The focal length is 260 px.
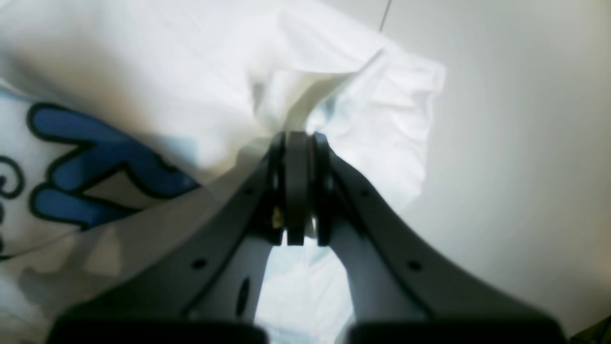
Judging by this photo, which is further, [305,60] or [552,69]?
[552,69]

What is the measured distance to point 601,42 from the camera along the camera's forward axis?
292 mm

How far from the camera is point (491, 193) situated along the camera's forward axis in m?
0.27

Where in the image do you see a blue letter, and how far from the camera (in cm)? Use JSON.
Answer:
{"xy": [95, 157], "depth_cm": 13.3}

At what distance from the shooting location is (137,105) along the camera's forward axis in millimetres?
134

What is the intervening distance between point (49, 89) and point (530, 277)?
19.54 inches

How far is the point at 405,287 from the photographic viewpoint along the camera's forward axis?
0.173 ft

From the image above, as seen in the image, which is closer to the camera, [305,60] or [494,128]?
[305,60]

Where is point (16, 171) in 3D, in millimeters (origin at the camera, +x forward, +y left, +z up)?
(123, 139, 1)

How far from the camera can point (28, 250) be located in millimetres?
126

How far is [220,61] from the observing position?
145 millimetres

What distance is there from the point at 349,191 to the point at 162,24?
0.13 meters

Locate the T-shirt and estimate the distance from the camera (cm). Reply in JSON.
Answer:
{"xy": [166, 58], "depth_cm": 13.5}

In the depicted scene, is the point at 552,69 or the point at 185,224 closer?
the point at 185,224

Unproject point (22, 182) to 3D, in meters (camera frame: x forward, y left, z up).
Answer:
(0.125, 0.138, -0.005)

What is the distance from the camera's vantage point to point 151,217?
5.41 inches

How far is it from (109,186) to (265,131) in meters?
0.09

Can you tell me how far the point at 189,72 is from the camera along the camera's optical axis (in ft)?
0.46

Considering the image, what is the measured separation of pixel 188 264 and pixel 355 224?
44mm
